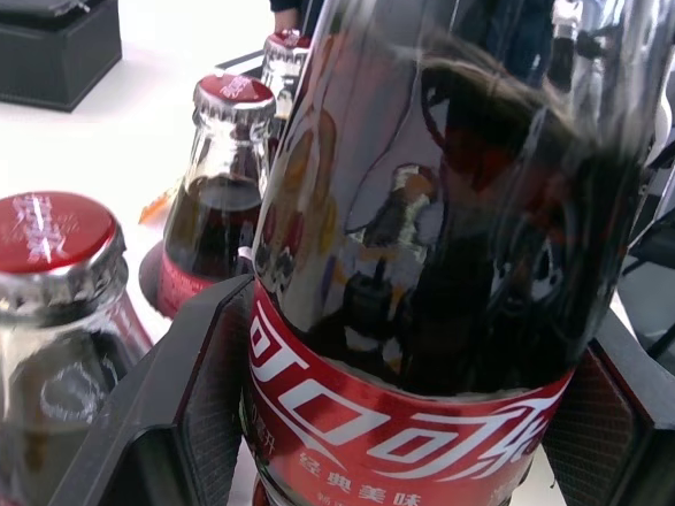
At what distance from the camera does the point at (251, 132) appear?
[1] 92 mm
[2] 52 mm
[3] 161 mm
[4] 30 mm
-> 3
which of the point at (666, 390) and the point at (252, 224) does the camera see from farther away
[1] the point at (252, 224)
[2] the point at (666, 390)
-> 1
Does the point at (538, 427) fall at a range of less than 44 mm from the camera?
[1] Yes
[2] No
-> 2
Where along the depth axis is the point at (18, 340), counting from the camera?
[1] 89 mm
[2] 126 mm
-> 1
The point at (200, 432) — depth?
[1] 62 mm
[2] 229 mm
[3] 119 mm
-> 1
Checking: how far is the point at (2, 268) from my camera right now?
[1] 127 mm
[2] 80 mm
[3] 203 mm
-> 2
